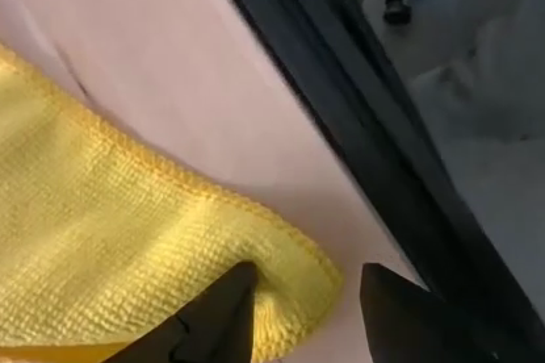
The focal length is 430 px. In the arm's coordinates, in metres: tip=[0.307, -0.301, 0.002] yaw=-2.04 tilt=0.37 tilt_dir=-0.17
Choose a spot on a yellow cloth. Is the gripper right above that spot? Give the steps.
Yellow cloth: at (41, 237)
Where the gripper would land: (315, 282)
Offset right in the image ≈ -0.076 m
Offset up in the image ≈ 0.011 m
Image right, in the arm's axes = (cos(yaw), sin(yaw)) = (cos(-2.04), sin(-2.04)) = (-0.452, -0.892)
Image up, in the arm's axes = (-sin(yaw), cos(yaw)) = (0.892, -0.452)
Move = offset right · image right + offset up · image up = -0.076 · (-0.452, -0.892) + 0.011 · (0.892, -0.452) = (0.044, 0.063) m
Target = tip + move = (0.307, -0.301) + (0.044, 0.063) = (0.351, -0.238) m
Distance to move = √(0.044² + 0.063²) = 0.077 m
Lined up (within 0.02 m)? 0.077 ≥ 0.02, so no
